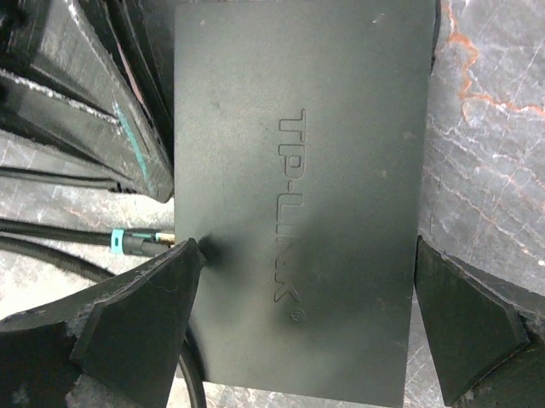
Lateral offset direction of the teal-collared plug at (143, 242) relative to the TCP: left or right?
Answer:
left
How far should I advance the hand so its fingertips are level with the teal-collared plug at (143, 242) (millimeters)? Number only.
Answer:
9
